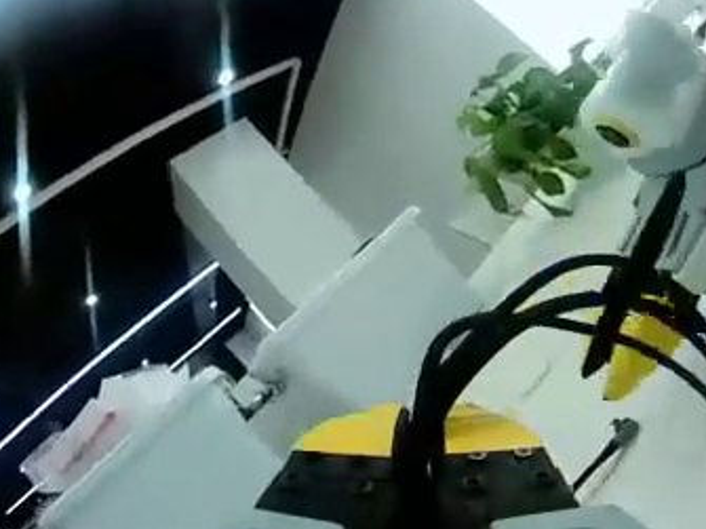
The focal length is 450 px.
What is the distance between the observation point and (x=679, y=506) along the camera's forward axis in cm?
14.7

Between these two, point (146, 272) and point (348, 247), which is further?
point (146, 272)

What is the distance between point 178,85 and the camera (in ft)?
9.232

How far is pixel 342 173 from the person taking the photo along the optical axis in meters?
4.272

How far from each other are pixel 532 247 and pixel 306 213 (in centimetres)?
238.8

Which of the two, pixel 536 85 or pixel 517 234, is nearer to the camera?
pixel 536 85

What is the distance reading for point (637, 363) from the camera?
0.624ft

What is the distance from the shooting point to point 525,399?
15.68 inches

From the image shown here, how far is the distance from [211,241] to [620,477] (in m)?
3.365

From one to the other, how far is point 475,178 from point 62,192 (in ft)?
10.120

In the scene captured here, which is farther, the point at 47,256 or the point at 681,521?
the point at 47,256

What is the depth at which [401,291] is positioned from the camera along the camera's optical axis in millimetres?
777

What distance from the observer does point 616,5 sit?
1766mm

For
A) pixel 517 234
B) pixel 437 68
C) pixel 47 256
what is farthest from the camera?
pixel 47 256

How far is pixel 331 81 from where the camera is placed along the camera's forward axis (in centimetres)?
364.1

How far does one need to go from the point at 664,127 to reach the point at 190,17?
2907 mm

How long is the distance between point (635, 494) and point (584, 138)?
759 millimetres

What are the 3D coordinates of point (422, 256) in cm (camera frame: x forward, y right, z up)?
(81.8, 12.8, 1.5)

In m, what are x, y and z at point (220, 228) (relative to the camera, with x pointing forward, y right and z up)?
(3.012, -0.930, 0.224)

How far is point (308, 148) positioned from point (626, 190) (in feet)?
13.500

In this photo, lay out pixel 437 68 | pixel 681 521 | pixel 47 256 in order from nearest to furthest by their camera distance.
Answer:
pixel 681 521
pixel 437 68
pixel 47 256

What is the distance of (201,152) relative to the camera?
3138 millimetres

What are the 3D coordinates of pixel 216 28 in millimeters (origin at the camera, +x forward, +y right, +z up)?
(2612, -986, 1535)
